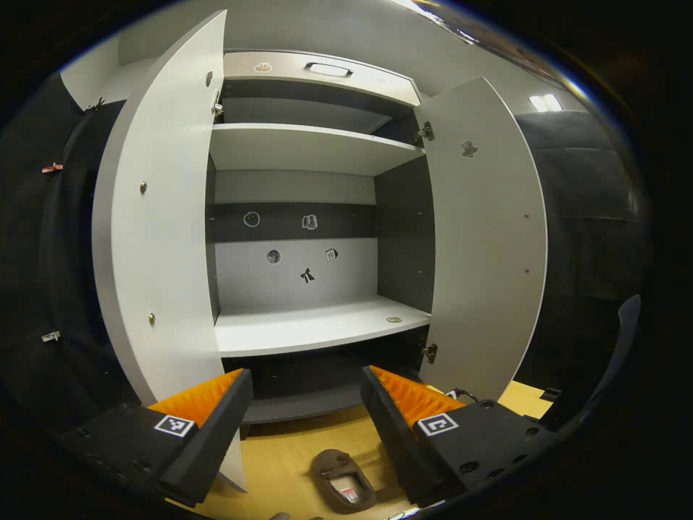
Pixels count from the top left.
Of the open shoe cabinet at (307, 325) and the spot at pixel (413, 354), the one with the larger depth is the spot at pixel (413, 354).
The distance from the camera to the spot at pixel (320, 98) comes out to 439 mm.
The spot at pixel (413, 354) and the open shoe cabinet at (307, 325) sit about 312 mm from each other.
